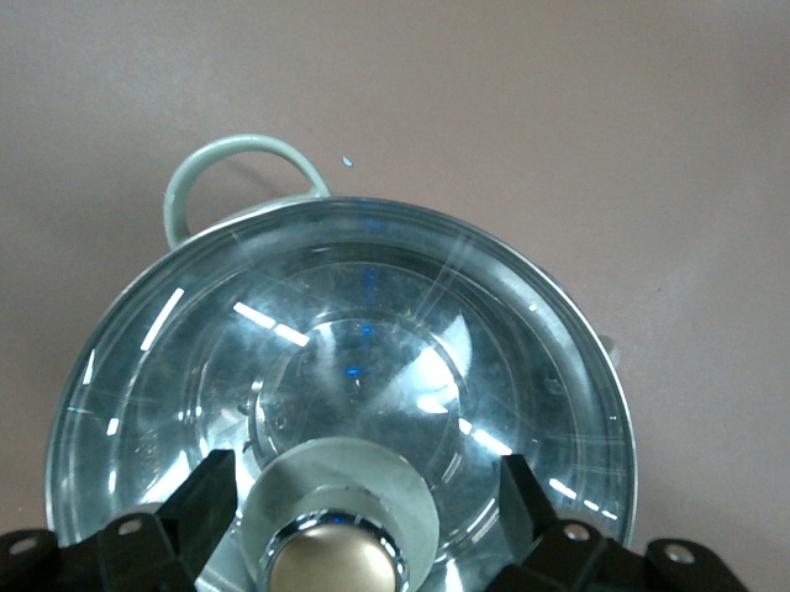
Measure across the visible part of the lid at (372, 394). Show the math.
Real size: about 22.4 cm
Opposite edges: (63, 394), (621, 394)
Size in the image = 621 - 63 = 558 px
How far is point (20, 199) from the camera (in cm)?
31.3
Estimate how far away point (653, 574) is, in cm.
9.6
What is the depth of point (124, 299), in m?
0.18
